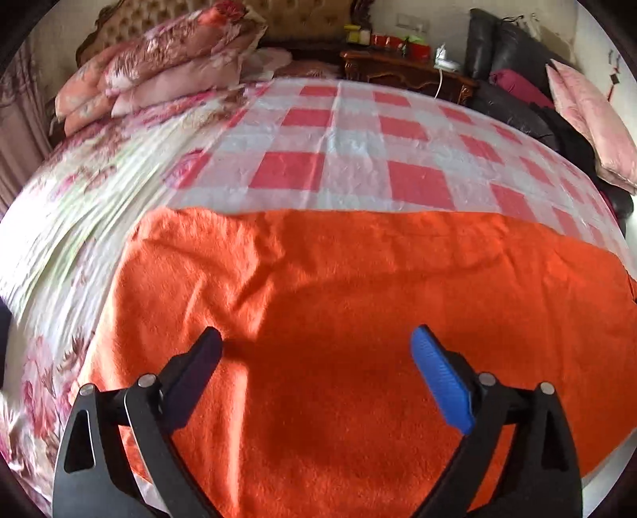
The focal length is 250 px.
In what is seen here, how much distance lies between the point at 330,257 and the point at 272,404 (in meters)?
0.084

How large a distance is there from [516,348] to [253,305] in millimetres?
161

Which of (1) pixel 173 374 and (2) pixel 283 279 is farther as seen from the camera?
(2) pixel 283 279

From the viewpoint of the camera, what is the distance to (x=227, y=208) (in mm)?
172

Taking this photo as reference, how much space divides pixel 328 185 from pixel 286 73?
91.3cm

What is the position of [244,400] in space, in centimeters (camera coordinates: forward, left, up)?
(10.0, 3.5, -6.5)

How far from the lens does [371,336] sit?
117mm

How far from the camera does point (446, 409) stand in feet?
0.223

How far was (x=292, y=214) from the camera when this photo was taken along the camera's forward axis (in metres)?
0.153

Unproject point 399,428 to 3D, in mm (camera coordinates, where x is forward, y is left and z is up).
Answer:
(93, -39, -79)

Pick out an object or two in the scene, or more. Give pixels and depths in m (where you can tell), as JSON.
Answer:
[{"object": "wooden nightstand", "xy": [406, 68], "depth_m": 0.660}, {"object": "red-and-white checked sheet", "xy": [350, 159], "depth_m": 0.204}, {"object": "floral quilt", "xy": [80, 223]}]

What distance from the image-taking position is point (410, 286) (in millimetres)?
131

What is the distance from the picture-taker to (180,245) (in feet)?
0.475

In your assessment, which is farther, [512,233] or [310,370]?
[512,233]

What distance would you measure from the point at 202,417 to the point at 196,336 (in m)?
0.044

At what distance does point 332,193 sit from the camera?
179 mm

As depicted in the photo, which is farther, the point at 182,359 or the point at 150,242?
the point at 150,242

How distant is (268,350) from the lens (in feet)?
0.371
